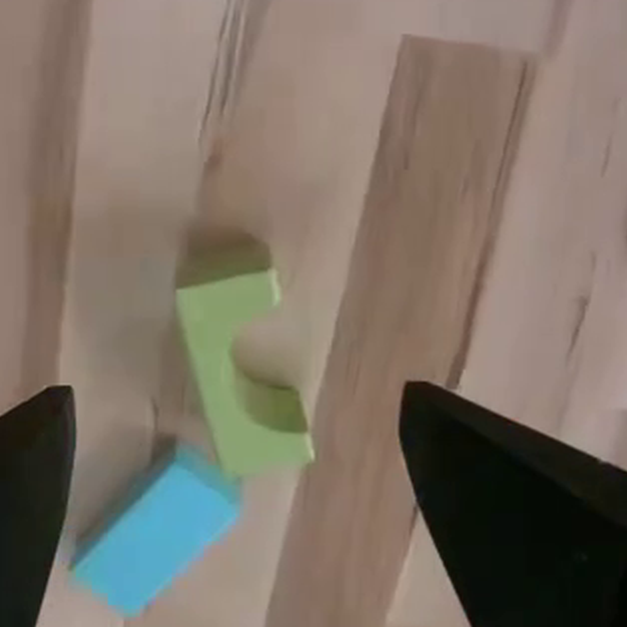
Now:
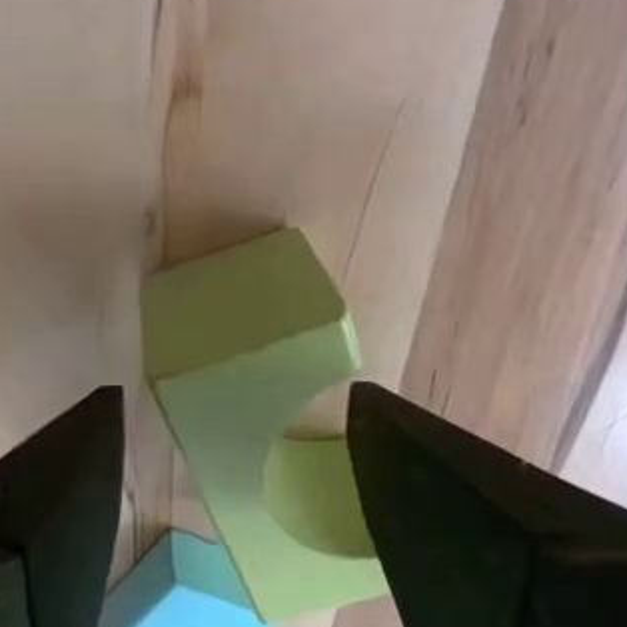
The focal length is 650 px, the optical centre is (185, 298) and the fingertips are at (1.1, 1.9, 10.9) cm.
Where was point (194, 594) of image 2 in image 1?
[185, 471]
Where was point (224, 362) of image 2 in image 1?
[213, 283]
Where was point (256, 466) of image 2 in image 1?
[224, 353]
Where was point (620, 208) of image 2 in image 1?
[457, 255]
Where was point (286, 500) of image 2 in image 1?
[243, 392]
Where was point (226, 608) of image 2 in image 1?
[205, 490]
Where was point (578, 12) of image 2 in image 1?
[419, 145]
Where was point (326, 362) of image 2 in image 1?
[262, 294]
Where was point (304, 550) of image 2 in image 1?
[253, 423]
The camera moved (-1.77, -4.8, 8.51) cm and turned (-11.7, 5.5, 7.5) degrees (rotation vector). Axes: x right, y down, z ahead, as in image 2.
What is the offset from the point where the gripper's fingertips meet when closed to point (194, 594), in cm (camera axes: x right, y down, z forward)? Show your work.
Match in image 1: (185, 471)
Lens distortion: small
Corrected for the turn = (185, 471) rotated by (11.7, -5.5, -7.5) degrees = (137, 338)
Disparity in y = 338 − 594 = -256 px
Pixels from centre = 338 − 298 = 40 px
Depth = (focal length × move down − pixels from centre × move ahead) ÷ disparity = (650 × (-4.8) − 40 × 8.51) ÷ (-256) = (-3120 − 340.4) ÷ (-256) = -3460.4 ÷ (-256) = 13.5 cm
Right of the camera = (x − centre x) × depth ÷ focal length = (194 − 185) × 13.5 ÷ 650 = 0.2 cm
Down from the camera = (y − centre y) × depth ÷ focal length = (594 − 298) × 13.5 ÷ 650 = 6.1 cm
From the fingertips = (right, down, depth) − fingertips = (0.2, 6.1, 13.5) − (1.1, 1.9, 10.9) = (-0.9, 4.2, 2.6) cm
Would closing now pinch that exact spot? no
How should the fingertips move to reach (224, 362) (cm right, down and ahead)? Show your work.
Match in image 1: (213, 283)
Lens distortion: small
Corrected for the turn = (213, 283) rotated by (11.7, -5.5, -7.5) degrees = (139, 148)
Disparity in y = 148 − 362 = -214 px
Pixels from centre = 148 − 298 = -150 px
Depth = (focal length × move down − pixels from centre × move ahead) ÷ disparity = (650 × (-4.8) − (-150) × 8.51) ÷ (-214) = (-3120 − (-1276.5)) ÷ (-214) = -1843.5 ÷ (-214) = 8.6 cm
Right of the camera = (x − centre x) × depth ÷ focal length = (224 − 185) × 8.6 ÷ 650 = 0.5 cm
Down from the camera = (y − centre y) × depth ÷ focal length = (362 − 298) × 8.6 ÷ 650 = 0.8 cm
From the fingertips = (right, down, depth) − fingertips = (0.5, 0.8, 8.6) − (1.1, 1.9, 10.9) = (-0.6, -1.1, -2.3) cm
Would closing now pinch that exact spot? maybe
